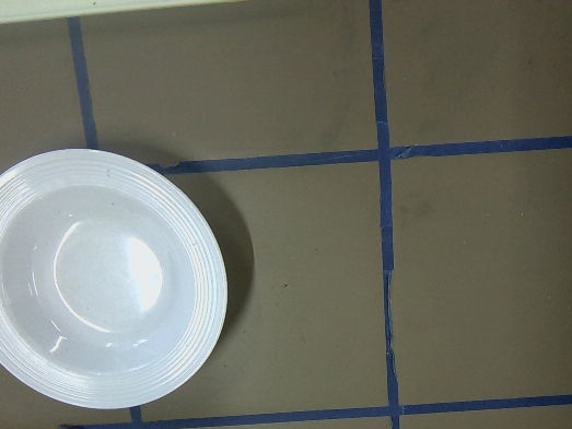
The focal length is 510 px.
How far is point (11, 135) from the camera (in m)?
0.427
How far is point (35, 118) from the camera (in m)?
0.424
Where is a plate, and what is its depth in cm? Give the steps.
Pixel: (113, 273)
Edge pixels: (113, 154), (113, 407)
Span in pixels = 407 − 154 = 253 px
True span ≈ 21.9 cm
Depth = focal length × true span ÷ span in pixels = 510 × 21.9 ÷ 253 = 44.1 cm
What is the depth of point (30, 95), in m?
0.419
